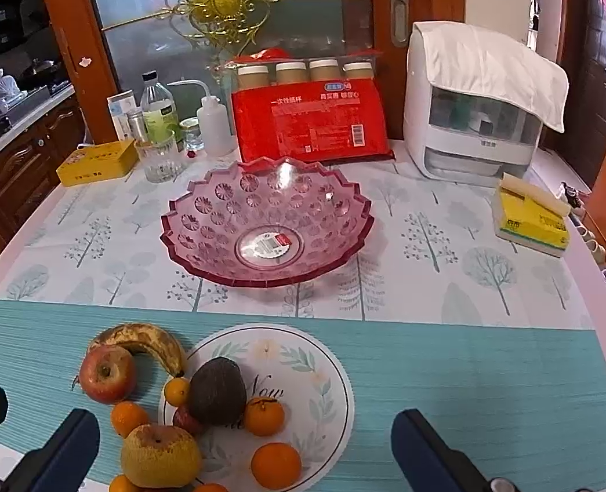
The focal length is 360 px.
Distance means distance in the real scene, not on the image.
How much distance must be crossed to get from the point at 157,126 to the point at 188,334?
1.662ft

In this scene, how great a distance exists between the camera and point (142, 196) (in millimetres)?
630

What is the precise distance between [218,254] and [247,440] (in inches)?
10.23

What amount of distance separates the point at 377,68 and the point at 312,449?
0.72 meters

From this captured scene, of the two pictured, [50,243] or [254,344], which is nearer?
[254,344]

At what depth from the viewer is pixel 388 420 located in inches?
12.73

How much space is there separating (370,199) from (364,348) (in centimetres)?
29.4

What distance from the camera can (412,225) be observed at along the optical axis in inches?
21.70

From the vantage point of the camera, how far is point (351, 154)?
66.6cm

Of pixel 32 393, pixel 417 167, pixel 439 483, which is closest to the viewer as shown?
pixel 439 483

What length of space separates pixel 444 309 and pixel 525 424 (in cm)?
18.2

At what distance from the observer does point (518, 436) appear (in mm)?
300

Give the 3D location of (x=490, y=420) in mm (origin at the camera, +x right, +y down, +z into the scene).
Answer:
(216, 177, 317)

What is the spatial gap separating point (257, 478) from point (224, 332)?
0.612 ft

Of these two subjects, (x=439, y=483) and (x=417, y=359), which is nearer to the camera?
(x=439, y=483)

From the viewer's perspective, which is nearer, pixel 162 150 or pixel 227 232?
pixel 227 232

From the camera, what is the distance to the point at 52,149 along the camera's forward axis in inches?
57.92

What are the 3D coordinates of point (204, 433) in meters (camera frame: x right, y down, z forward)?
(-0.095, 0.188, 0.309)

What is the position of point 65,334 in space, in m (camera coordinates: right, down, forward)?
(-0.323, 0.112, 0.395)

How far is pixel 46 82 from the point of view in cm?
152.7

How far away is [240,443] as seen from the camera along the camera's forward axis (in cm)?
30.4

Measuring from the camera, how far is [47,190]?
1456mm

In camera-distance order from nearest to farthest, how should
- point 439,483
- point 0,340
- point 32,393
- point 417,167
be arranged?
point 439,483, point 32,393, point 0,340, point 417,167
